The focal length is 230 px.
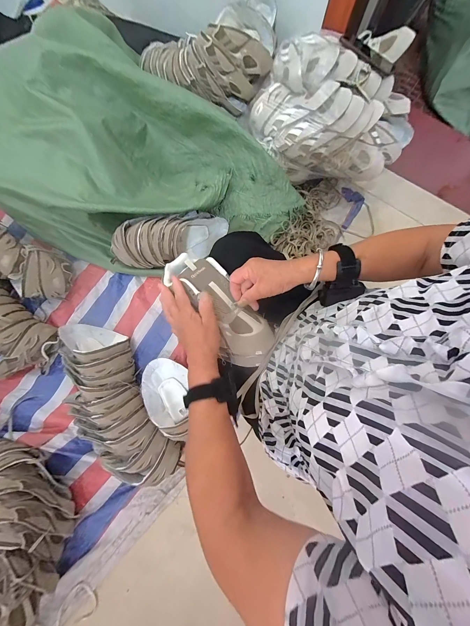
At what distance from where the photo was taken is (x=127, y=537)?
708mm

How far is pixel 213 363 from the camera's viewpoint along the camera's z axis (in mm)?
338

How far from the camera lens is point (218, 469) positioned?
25.7cm

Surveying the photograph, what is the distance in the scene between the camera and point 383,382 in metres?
0.201

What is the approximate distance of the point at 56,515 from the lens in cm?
65.2

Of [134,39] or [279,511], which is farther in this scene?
[134,39]

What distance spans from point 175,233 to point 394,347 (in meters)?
0.676

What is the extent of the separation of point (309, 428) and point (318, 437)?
13 mm

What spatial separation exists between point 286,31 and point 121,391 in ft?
4.626

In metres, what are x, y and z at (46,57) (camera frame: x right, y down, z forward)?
(-0.483, -0.655, 0.583)

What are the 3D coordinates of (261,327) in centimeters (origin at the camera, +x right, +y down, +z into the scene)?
(4.7, 2.5, 39.9)

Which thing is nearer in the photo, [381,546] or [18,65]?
[381,546]

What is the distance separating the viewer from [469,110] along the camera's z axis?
1007mm

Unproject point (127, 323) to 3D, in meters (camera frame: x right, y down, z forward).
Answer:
(-0.382, 0.037, 0.811)

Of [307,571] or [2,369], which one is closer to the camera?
[307,571]

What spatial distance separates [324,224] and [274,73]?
0.483 m

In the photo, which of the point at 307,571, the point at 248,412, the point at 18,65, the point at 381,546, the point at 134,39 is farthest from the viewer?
the point at 134,39

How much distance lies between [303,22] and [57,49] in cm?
82.7

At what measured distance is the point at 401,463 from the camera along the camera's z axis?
153 millimetres

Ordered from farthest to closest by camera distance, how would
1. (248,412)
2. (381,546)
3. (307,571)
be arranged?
(248,412) → (307,571) → (381,546)

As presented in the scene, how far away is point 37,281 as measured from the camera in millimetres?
740

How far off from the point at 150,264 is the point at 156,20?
3.834 ft

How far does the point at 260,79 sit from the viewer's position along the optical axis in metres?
0.730
